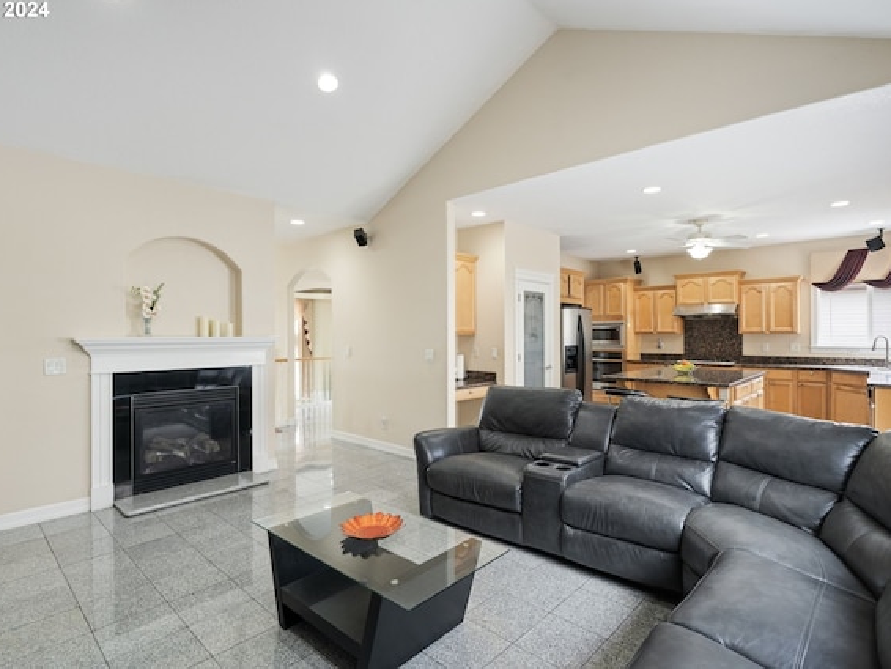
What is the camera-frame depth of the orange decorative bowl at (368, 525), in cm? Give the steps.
Edge pixels: (341, 531), (403, 521)
Physical span parallel to the image plane ≈ 31.2 cm
Span in the image = √((403 − 341)² + (531 − 521)²) = 63 px
Focal length ≈ 480 px
Distance = focal length × physical span ÷ span in the image = 480 × 31.2 ÷ 63 = 237.7 cm
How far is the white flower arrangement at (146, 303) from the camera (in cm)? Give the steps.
Edge pixels: (148, 286), (148, 319)
Physical span parallel to the image plane ≈ 29.4 cm
Span in the image = 319 − 286 = 33 px
Distance = focal length × physical span ÷ span in the image = 480 × 29.4 ÷ 33 = 427.6 cm
